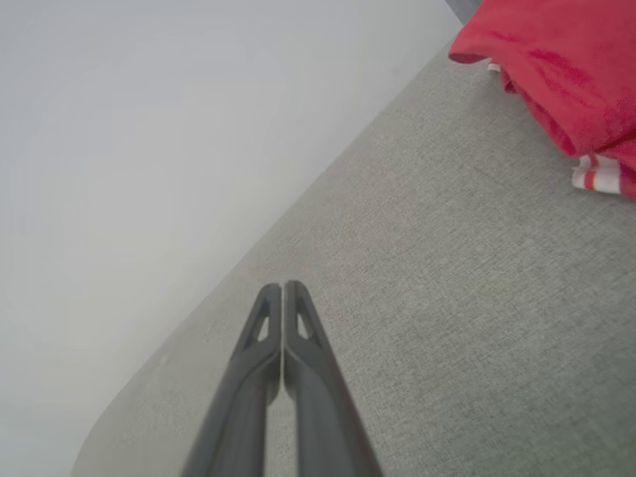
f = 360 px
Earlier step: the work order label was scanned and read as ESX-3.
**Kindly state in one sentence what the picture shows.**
The picture shows a two-fingered gripper above a grey textured surface, with a red cloth item that has white-striped parts at the upper right and a plain pale area at the left.

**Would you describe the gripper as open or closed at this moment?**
The gripper is nearly closed, with only a narrow gap between its fingertips.

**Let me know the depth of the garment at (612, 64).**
The depth is 154 millimetres.

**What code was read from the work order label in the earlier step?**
The work order label was read as ESX-3.

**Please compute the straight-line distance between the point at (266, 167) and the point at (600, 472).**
Around 476 millimetres, point to point.

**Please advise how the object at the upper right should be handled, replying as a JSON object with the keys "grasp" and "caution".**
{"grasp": "Pinch a loose edge or fold gently between the fingertips.", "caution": "Lift slowly so that the layers do not slip or unfold."}

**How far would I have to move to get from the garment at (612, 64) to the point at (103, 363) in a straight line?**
About 756 millimetres, straight-line.

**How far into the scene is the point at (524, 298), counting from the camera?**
Roughly 173 millimetres.

